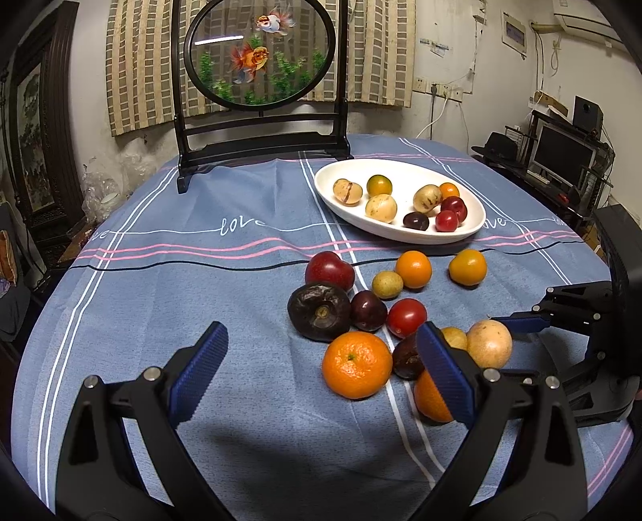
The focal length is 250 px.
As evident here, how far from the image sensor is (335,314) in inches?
6.73

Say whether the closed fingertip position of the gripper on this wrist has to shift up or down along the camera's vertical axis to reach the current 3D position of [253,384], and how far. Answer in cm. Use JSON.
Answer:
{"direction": "down", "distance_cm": 5.2}

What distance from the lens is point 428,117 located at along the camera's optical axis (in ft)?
3.50

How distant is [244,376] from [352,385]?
0.07 meters

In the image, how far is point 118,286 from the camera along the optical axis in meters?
0.20

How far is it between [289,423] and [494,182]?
0.60 m

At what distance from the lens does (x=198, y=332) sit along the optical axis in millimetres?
172

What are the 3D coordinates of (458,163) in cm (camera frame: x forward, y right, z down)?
(51.2, 33.8, -22.4)

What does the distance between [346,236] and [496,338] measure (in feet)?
0.63

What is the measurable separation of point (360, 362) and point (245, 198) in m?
0.30

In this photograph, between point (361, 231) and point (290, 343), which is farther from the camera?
point (361, 231)

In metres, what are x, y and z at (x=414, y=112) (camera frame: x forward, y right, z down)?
(1.046, 0.478, -0.727)

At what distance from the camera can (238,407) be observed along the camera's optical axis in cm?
13.0

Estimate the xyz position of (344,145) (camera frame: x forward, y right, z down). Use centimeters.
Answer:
(47.9, 4.8, -22.6)

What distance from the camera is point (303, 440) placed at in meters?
0.11

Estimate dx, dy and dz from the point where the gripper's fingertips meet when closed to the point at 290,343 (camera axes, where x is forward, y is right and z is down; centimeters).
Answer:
(4.3, -2.2, 3.2)

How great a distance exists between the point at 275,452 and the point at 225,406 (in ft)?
0.15

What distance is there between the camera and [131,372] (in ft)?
0.44

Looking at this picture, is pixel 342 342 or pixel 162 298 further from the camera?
pixel 162 298

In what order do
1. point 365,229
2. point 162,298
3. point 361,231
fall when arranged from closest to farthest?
point 162,298
point 365,229
point 361,231

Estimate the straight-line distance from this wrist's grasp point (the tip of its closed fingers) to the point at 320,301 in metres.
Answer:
0.04

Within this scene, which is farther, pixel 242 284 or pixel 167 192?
pixel 167 192

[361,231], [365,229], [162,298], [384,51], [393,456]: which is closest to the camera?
[393,456]

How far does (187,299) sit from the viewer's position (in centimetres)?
19.8

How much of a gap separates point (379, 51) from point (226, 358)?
112.5cm

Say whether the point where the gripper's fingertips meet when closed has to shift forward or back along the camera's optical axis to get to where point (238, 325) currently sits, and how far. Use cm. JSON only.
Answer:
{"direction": "forward", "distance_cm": 5.0}

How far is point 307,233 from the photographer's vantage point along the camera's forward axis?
0.28 meters
